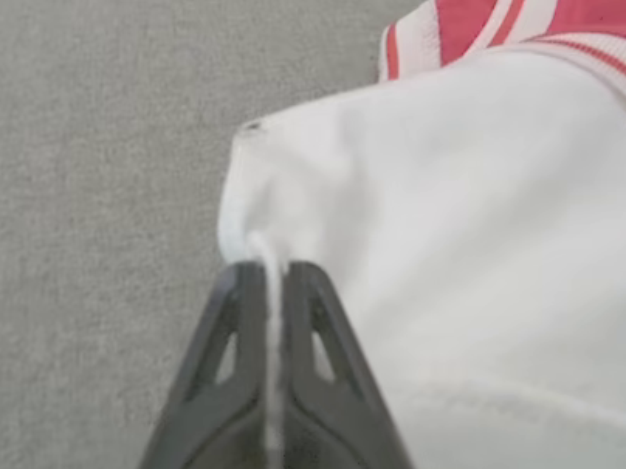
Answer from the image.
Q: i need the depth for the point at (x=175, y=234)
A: Close to 0.194m.
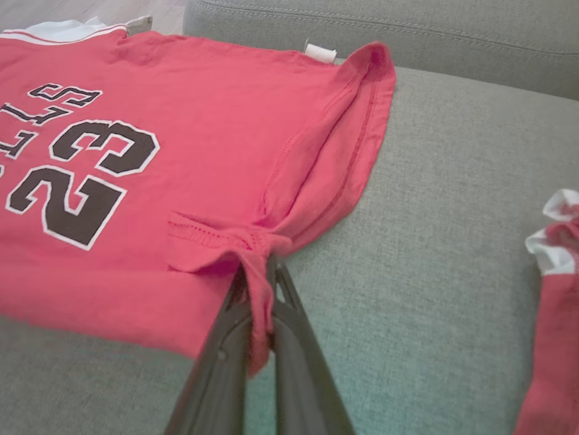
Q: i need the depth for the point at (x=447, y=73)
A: Close to 0.381m.
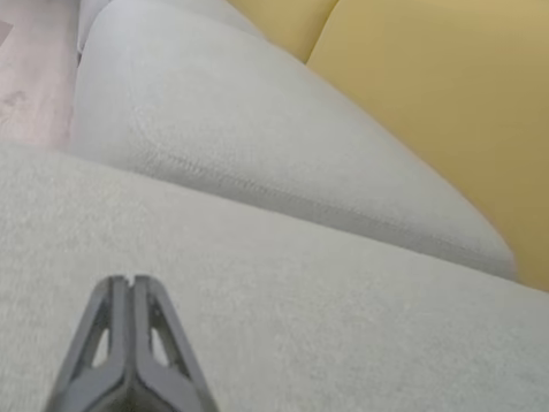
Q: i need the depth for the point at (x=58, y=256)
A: Close to 0.253m.
